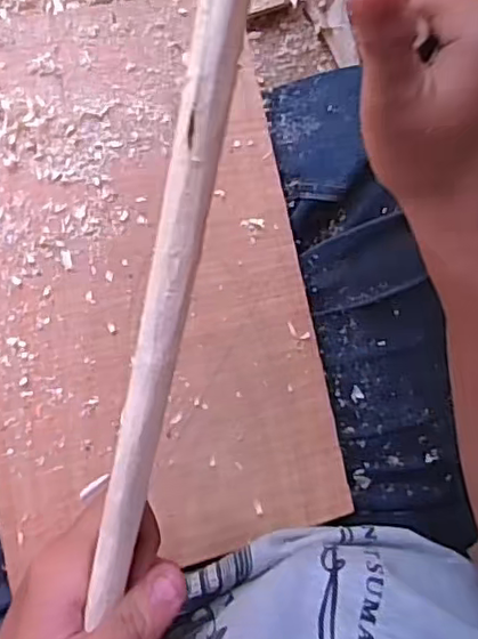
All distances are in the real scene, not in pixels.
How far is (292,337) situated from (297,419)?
0.049 m

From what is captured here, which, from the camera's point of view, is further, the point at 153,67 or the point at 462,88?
the point at 153,67

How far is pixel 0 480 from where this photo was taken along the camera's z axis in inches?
14.65

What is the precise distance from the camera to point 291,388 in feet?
1.364

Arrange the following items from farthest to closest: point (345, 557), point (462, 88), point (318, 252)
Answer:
point (318, 252)
point (345, 557)
point (462, 88)

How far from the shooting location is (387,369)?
43.3cm

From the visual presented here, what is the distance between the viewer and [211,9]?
0.160 m

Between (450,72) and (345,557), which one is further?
(345,557)

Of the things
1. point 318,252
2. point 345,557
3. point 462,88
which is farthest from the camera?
point 318,252

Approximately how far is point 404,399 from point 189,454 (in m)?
0.141

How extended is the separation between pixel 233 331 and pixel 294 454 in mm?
83

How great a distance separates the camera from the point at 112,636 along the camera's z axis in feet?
0.836

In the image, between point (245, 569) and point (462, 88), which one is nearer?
point (462, 88)

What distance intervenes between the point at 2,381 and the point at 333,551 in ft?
0.663

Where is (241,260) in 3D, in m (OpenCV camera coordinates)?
(0.001, -0.035, 0.405)

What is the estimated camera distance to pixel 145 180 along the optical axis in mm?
387

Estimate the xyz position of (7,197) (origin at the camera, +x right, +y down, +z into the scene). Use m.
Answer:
(-0.130, -0.068, 0.369)

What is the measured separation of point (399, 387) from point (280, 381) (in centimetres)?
8.0

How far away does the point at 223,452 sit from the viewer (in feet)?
1.331

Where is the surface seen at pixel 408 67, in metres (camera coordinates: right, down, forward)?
(0.062, -0.091, 0.242)

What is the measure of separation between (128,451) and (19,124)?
0.225 meters

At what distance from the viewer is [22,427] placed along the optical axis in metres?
0.374

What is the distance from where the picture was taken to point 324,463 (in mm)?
425
